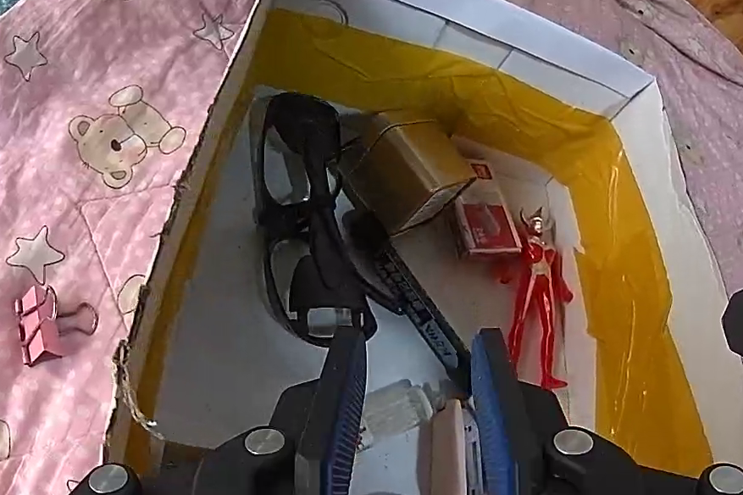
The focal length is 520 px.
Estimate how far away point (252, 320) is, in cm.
23.5
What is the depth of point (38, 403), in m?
0.175
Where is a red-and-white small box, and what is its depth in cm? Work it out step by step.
Location: (484, 224)
Edges: (469, 158), (492, 257)
Size in the image = sqrt((492 - 469)^2 + (257 - 158)^2) = 102 px
Real size: about 5.8 cm
Distance = focal length * real size / size in the image = 520 * 5.8 / 102 = 29.6 cm
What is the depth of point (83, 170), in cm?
23.8
